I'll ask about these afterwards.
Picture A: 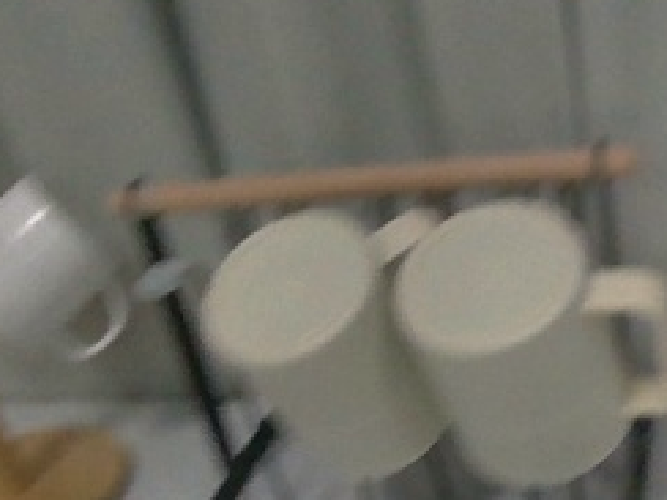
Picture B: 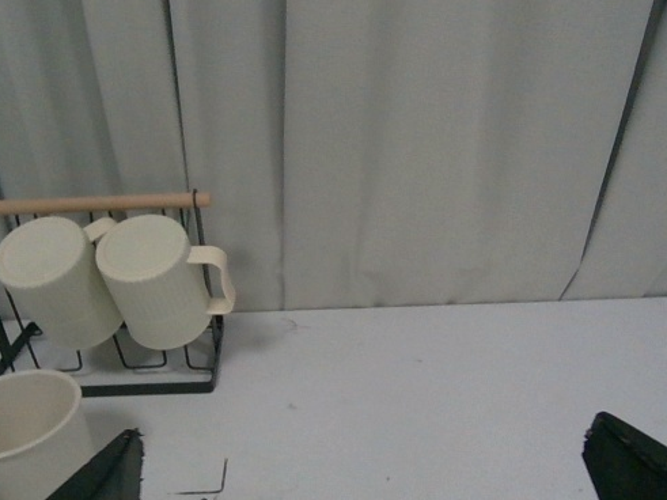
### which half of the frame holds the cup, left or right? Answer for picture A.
right

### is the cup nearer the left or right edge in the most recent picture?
left

